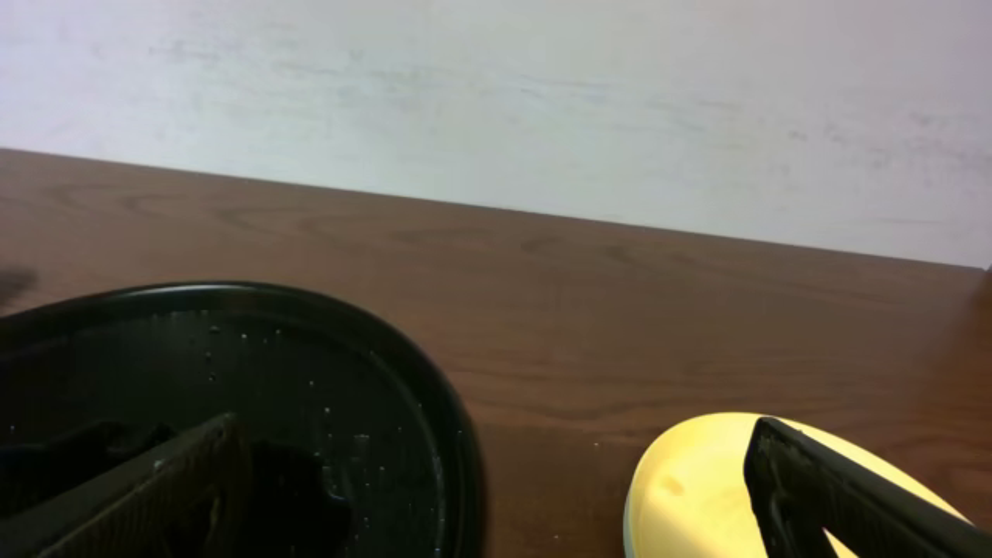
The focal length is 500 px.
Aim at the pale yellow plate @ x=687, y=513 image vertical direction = down
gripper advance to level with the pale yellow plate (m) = 0.12
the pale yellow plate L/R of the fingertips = right
